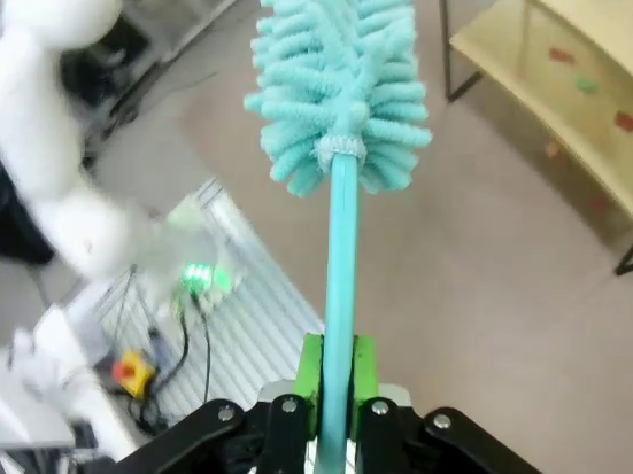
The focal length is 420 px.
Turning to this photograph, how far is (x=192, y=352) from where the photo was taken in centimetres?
90.5

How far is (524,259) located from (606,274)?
127 mm

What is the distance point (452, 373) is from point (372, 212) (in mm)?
275

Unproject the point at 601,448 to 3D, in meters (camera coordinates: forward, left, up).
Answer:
(0.446, -0.411, -0.299)

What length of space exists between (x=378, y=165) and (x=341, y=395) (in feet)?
0.29

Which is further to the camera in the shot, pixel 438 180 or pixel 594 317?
pixel 438 180

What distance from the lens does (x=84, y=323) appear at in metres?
1.00

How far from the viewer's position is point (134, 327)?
38.27 inches

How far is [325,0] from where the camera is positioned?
14.6 cm

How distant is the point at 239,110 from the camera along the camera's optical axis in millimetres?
803

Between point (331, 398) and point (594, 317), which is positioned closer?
point (331, 398)

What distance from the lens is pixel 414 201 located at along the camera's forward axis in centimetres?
63.3

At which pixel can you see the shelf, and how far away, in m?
(563,79), 0.543 m

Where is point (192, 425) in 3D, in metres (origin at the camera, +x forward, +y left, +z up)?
(0.103, 0.033, -0.051)

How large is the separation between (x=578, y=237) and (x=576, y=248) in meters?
0.02

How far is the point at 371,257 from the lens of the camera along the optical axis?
648mm

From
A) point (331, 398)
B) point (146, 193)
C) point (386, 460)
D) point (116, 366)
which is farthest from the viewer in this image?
point (146, 193)

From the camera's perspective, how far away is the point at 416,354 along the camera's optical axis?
0.59m
